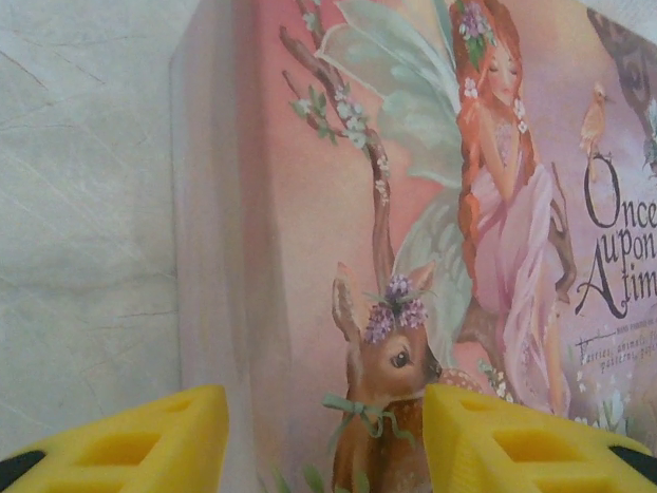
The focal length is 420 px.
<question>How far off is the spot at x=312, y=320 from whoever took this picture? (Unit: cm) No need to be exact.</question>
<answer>9</answer>
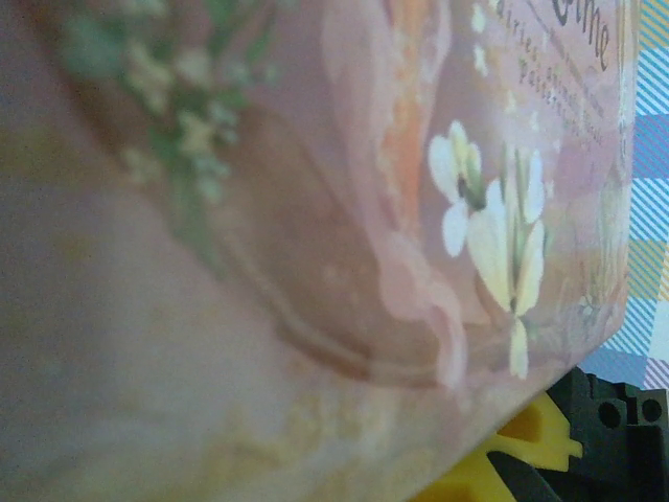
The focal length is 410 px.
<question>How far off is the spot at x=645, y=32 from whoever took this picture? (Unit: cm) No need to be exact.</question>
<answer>57</answer>
